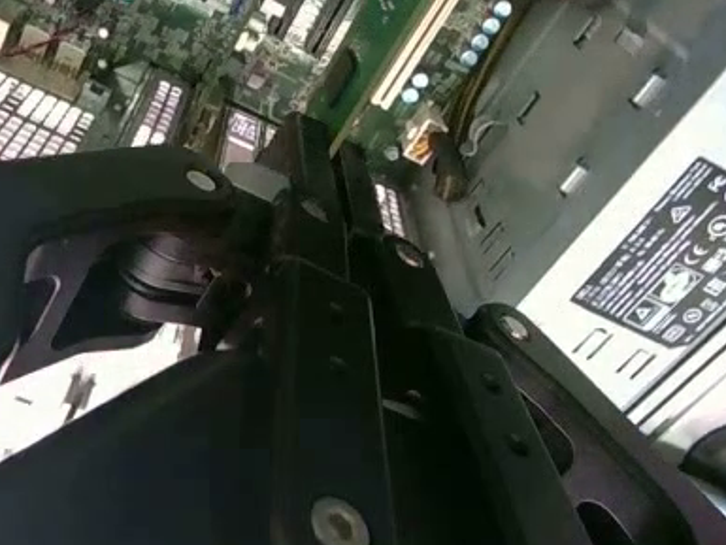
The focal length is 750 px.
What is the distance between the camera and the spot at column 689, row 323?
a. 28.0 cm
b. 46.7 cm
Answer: a
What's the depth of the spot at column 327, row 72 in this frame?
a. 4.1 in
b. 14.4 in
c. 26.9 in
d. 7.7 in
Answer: b
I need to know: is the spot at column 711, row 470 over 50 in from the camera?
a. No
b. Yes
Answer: a
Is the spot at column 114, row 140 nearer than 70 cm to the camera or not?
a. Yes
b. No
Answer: a
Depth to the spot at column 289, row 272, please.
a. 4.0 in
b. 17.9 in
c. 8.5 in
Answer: a
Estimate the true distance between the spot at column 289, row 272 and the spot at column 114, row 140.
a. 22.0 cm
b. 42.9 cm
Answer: a
